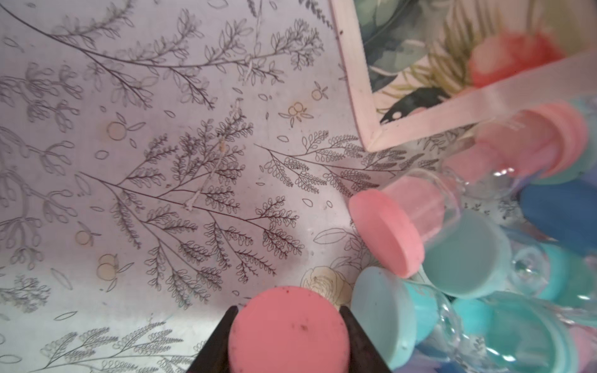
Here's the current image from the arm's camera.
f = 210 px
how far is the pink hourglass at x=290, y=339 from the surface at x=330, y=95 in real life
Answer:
0.113 m
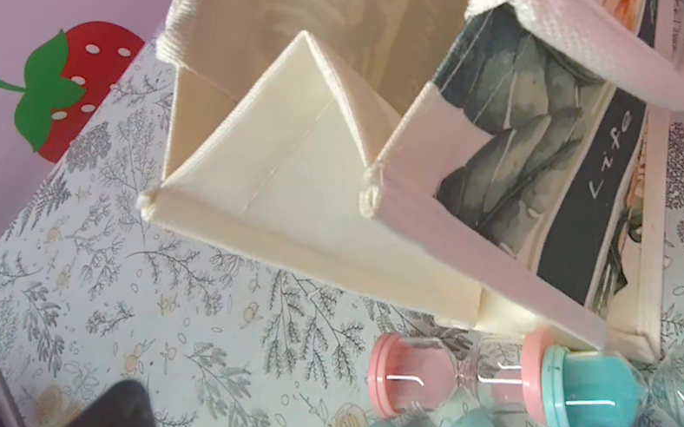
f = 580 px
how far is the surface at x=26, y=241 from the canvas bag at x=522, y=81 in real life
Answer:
0.630 m
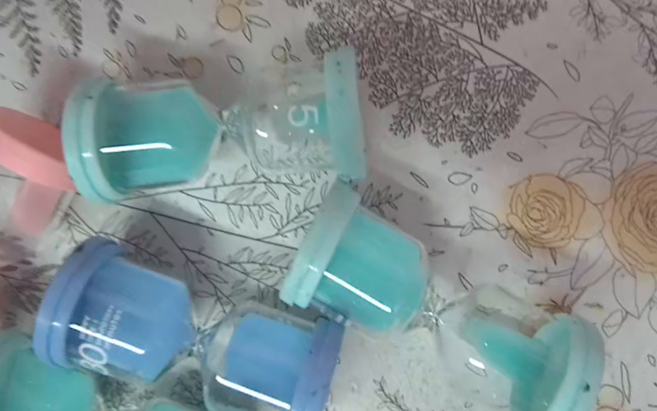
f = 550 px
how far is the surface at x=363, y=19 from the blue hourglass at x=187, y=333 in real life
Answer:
0.130 m
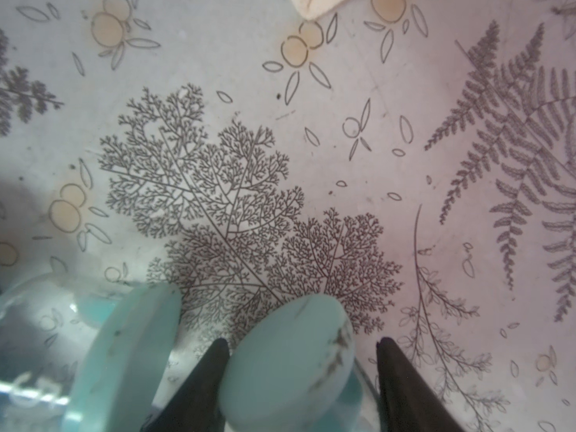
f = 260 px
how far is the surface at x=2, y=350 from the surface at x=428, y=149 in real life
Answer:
0.173 m
